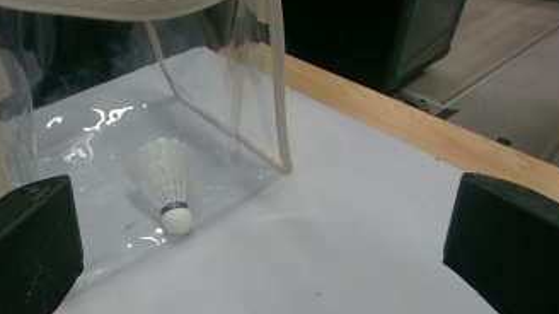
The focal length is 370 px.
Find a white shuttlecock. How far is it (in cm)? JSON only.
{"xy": [162, 157], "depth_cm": 32.4}
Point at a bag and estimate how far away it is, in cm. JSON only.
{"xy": [123, 84], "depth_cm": 52.4}
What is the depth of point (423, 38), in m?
1.649
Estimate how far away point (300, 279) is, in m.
0.285
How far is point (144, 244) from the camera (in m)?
0.315
